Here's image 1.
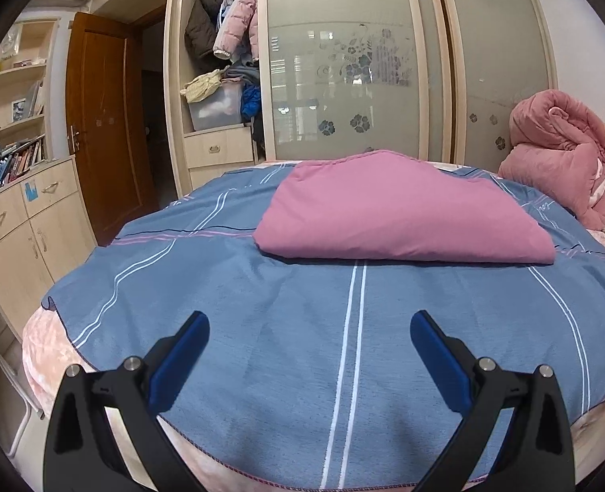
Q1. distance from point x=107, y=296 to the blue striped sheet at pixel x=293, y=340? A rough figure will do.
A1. 27 centimetres.

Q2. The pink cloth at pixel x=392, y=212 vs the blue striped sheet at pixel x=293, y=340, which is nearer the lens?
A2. The blue striped sheet.

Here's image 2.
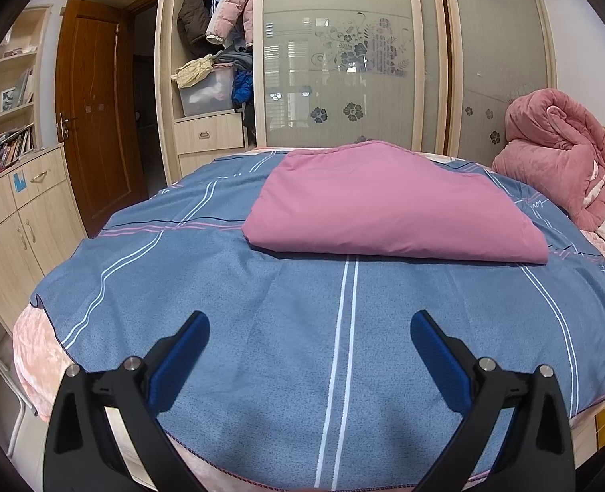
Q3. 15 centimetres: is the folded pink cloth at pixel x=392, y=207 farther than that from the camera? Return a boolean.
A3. True

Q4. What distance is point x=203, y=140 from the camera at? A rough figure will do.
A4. 122 centimetres.

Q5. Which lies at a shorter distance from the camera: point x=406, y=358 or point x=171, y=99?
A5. Point x=406, y=358.

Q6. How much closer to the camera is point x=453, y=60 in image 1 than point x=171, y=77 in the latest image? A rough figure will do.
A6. 20 centimetres.

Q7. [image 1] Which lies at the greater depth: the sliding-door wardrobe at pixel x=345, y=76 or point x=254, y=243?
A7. The sliding-door wardrobe at pixel x=345, y=76.

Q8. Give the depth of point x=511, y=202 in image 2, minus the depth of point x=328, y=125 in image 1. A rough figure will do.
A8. -75 centimetres.

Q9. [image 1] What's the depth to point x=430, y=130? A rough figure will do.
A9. 104 centimetres.

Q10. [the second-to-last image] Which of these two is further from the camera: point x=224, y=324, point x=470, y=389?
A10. Point x=224, y=324.

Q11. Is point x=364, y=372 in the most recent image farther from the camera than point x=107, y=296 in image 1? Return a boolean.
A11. False

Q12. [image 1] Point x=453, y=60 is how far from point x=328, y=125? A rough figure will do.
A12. 80 centimetres.

